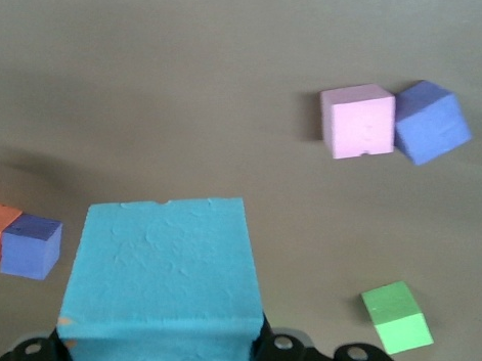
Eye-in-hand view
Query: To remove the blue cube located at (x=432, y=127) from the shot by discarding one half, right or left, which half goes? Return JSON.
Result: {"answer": "right"}
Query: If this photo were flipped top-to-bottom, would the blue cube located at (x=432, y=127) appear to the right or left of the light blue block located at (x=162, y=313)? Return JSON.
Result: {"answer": "right"}
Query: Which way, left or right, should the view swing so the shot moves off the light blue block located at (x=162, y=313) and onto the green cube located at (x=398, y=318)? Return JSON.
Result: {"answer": "right"}
